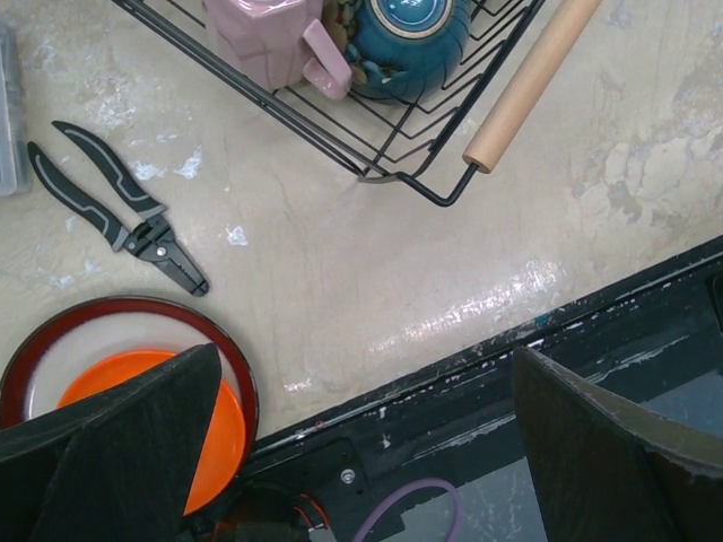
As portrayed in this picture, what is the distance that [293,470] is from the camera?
459 mm

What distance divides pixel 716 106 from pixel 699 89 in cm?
2.7

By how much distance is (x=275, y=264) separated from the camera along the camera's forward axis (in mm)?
439

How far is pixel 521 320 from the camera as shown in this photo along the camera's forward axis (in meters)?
0.480

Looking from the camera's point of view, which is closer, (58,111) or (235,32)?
(235,32)

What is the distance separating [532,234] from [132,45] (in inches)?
15.30

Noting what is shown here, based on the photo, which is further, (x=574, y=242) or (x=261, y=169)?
(x=574, y=242)

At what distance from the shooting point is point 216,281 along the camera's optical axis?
433 millimetres

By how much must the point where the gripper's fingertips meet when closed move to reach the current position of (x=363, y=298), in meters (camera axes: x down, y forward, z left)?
(0.001, 0.306, -0.001)

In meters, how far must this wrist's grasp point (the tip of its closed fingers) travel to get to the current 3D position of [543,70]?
0.193

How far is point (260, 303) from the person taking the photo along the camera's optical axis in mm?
441

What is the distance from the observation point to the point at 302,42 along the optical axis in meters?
0.329

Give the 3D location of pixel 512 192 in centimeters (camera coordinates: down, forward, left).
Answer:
(-7.6, 46.4, -14.6)

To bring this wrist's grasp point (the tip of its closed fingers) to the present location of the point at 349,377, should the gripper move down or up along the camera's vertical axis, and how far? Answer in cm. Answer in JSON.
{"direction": "down", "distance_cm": 7.6}

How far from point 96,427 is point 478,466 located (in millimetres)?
461

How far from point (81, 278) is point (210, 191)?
12.8 centimetres

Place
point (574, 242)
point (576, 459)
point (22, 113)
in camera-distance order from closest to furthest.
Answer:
point (576, 459)
point (22, 113)
point (574, 242)

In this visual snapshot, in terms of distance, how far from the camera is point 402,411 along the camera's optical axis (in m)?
0.470

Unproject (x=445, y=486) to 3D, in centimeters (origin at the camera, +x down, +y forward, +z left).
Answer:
(21.5, 48.0, -8.4)

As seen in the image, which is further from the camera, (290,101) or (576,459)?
(290,101)

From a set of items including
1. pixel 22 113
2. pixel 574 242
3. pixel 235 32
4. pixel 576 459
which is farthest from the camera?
pixel 574 242

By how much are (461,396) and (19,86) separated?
1.511 ft

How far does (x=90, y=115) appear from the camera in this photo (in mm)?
404

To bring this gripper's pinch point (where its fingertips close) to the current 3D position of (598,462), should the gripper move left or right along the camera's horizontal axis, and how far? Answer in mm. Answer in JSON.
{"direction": "right", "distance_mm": 42}

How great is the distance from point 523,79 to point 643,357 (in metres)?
0.377

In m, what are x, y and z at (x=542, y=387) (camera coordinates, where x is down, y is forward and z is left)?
(0.028, 0.116, -0.044)

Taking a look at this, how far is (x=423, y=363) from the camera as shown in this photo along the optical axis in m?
0.471
